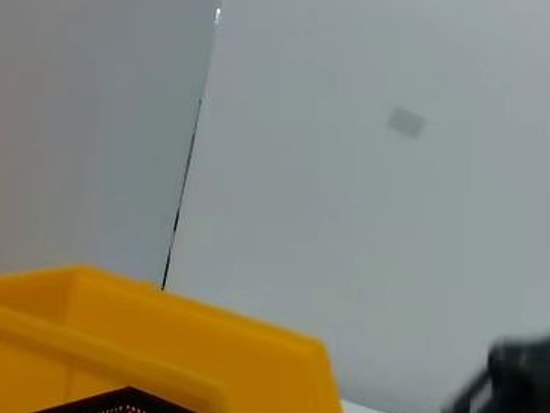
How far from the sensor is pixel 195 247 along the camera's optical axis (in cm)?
89.1

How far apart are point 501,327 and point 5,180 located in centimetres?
45.6

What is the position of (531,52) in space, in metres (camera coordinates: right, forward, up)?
(0.217, 0.811, 0.131)

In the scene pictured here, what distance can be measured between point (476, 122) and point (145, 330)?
39.0cm

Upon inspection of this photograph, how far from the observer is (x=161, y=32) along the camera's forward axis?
77.9cm

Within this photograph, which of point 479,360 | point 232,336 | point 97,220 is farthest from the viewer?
point 479,360

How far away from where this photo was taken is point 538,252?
817 mm

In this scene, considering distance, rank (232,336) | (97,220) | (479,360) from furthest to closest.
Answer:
(479,360) → (97,220) → (232,336)

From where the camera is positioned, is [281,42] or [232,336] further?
[281,42]

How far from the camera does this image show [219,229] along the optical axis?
2.905ft

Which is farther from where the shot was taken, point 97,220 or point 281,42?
point 281,42

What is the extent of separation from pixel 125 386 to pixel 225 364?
4.79 inches

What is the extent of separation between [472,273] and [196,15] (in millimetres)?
338

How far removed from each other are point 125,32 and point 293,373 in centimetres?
32.1

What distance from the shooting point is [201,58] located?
34.02 inches

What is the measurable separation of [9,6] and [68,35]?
0.233ft

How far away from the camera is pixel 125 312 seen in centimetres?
57.9

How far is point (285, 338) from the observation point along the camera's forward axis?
21.41 inches

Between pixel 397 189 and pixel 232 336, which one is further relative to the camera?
pixel 397 189

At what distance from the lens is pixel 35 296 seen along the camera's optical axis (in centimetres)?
55.7

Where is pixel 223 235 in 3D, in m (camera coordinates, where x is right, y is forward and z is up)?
(-0.049, 0.885, -0.028)

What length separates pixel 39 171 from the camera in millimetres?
645

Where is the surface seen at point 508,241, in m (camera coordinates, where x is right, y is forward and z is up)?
(0.205, 0.822, -0.032)
